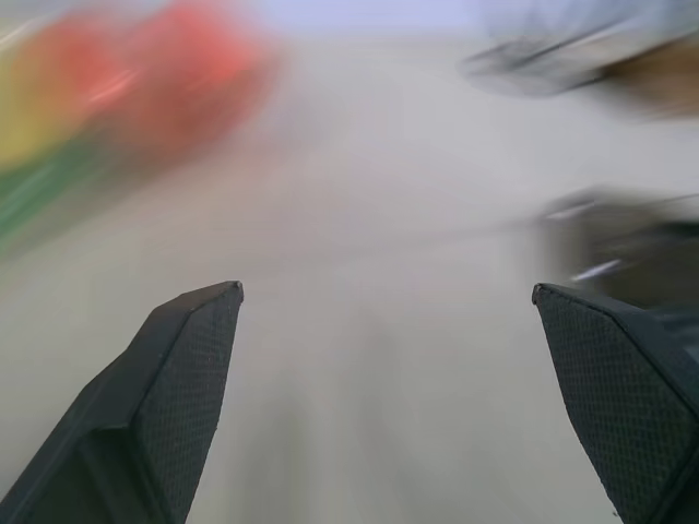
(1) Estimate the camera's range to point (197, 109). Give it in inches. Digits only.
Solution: 10
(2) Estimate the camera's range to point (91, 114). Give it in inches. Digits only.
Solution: 9
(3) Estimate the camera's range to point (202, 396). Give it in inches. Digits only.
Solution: 3
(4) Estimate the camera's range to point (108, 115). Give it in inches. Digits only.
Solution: 9
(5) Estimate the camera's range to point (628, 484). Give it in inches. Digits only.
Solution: 3
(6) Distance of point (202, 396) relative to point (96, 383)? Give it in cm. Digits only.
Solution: 2
